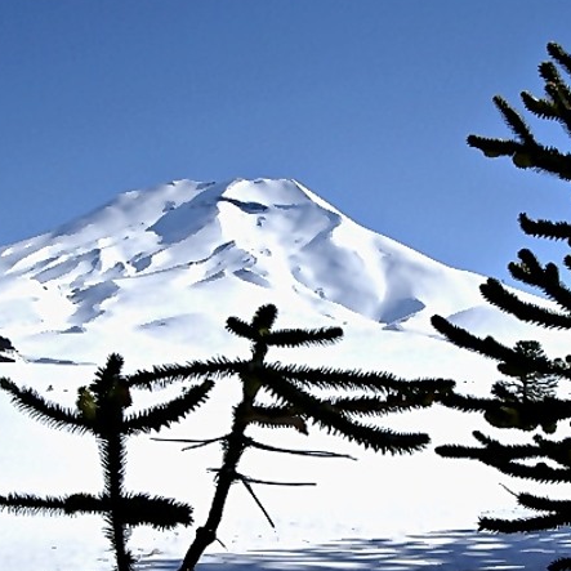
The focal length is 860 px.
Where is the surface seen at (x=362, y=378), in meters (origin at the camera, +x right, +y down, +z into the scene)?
(0.37, 0.45, 4.11)

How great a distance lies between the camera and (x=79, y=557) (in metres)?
10.9

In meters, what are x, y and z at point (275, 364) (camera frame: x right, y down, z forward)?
(-0.05, 0.39, 4.24)

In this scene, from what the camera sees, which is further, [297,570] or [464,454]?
[297,570]

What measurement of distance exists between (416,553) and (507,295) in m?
5.64

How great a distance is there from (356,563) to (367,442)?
5.90 meters

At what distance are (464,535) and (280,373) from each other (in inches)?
375

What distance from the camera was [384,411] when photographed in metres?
4.21

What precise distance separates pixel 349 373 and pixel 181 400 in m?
0.86

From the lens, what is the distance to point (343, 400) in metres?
4.12

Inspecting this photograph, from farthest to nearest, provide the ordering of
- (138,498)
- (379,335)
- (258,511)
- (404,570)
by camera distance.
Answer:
(379,335), (258,511), (404,570), (138,498)

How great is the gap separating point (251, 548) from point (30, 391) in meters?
7.87

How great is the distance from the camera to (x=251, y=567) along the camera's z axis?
8.76m

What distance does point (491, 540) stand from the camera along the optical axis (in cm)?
1154

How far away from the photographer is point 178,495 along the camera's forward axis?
18267 millimetres

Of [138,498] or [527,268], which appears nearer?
[138,498]

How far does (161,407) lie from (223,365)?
384 millimetres

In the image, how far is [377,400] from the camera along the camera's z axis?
4.16 m

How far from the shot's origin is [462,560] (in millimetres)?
9415

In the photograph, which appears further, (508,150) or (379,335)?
(379,335)

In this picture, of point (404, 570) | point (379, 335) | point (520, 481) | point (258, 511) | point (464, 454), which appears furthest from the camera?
point (379, 335)

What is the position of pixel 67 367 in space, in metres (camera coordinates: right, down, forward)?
(-9.97, 3.78, 38.86)

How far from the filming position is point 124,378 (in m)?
4.24
